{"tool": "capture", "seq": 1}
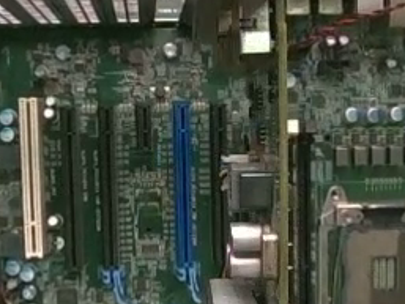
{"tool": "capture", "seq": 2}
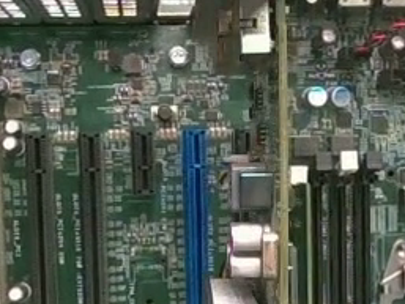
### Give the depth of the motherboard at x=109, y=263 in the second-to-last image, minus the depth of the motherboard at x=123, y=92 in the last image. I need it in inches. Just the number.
4

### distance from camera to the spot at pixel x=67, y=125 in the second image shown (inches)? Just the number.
10

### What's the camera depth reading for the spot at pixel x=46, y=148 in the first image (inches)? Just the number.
13

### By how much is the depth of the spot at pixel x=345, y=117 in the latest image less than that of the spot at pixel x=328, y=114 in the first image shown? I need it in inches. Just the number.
4

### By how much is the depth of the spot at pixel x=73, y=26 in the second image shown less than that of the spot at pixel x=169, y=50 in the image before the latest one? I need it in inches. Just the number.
4

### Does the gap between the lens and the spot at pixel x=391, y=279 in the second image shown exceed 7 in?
Yes

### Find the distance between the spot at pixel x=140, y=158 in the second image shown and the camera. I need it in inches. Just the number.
10

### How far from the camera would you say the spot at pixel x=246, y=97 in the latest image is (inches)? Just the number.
10

